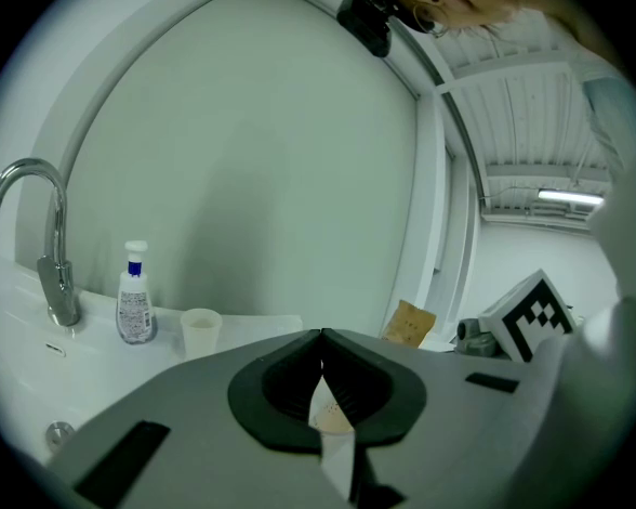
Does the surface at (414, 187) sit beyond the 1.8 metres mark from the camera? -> no
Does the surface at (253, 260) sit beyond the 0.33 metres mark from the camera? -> yes
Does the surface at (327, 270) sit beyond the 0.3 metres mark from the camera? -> yes
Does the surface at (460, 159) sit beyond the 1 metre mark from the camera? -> yes
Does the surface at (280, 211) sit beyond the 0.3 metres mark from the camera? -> yes
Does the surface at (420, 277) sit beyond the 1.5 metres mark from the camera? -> no
